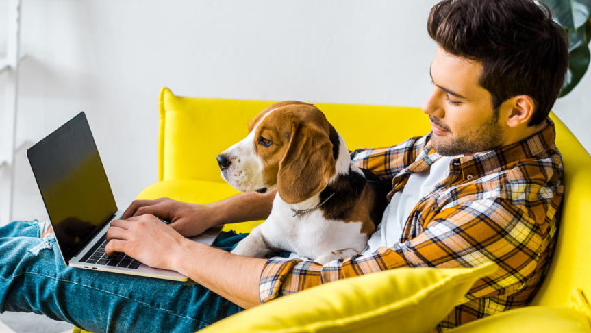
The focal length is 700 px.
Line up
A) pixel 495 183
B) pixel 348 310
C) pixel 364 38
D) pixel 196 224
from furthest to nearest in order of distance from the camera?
pixel 364 38, pixel 196 224, pixel 495 183, pixel 348 310

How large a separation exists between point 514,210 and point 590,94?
1.99 metres

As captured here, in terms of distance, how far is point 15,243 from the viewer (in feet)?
4.77

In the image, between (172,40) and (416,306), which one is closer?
(416,306)

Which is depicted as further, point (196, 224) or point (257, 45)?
point (257, 45)

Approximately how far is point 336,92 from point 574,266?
1.90m

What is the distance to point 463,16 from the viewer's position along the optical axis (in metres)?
1.27

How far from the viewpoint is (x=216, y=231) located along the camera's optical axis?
5.81 feet

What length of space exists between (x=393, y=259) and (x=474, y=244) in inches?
5.4

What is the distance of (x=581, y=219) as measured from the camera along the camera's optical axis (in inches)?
48.2

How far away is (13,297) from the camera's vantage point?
1.40m

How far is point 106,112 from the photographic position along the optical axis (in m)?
3.05

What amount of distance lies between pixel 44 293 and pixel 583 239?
1020 millimetres

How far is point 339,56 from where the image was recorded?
2.94 meters

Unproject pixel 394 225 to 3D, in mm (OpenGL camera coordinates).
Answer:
(211, -124, -1492)

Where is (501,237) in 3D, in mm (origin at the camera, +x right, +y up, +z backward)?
(341, -117, -1168)

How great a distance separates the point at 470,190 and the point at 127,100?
2.07m

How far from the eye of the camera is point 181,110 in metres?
2.36

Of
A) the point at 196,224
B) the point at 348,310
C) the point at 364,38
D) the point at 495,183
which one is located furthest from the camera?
the point at 364,38

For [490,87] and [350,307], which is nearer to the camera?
[350,307]

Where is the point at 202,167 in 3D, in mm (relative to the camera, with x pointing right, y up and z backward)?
(-316, -3, -2367)

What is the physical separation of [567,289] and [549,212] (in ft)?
0.52

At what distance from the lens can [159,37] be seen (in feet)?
9.67
